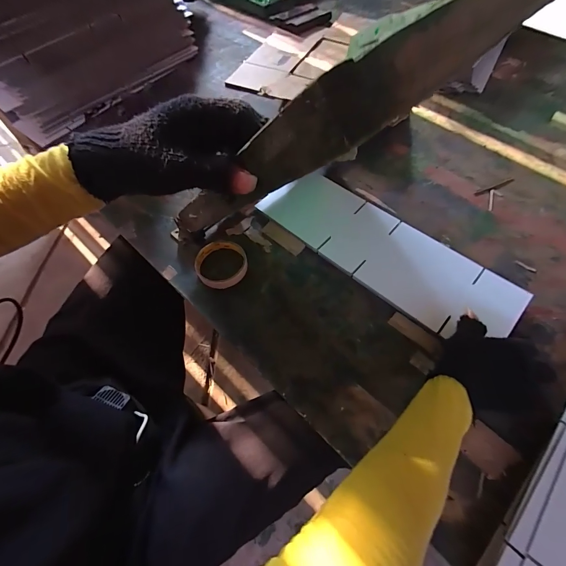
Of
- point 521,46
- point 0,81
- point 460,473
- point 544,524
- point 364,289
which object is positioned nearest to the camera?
point 544,524

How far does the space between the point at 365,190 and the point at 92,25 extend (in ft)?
2.227

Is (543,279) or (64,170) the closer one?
(64,170)

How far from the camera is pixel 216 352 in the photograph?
998 mm

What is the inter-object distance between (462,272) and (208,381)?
0.751 metres

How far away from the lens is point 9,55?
599mm

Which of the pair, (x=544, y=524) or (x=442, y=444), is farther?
(x=544, y=524)

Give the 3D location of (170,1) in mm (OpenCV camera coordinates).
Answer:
(-269, -673, 756)

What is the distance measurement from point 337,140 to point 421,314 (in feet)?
1.186

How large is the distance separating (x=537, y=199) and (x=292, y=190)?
17.99 inches

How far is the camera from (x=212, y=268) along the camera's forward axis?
513 mm

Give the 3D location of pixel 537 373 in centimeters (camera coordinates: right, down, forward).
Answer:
(31.1, 11.1, 38.7)

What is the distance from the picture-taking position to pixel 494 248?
0.537 metres

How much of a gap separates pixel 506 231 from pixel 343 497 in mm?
528

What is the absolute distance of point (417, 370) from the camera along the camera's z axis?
43.1 cm

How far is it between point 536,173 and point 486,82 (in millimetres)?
282

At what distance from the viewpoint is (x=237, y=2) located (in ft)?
3.253

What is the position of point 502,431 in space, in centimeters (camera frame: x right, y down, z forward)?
(26.9, 18.1, 38.7)

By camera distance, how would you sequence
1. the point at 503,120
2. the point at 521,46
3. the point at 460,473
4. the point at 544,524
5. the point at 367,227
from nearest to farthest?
the point at 544,524 → the point at 460,473 → the point at 367,227 → the point at 503,120 → the point at 521,46

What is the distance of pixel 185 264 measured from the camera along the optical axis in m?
0.529

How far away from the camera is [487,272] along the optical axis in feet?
1.591

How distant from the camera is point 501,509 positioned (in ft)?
1.156

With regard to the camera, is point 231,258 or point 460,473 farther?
point 231,258
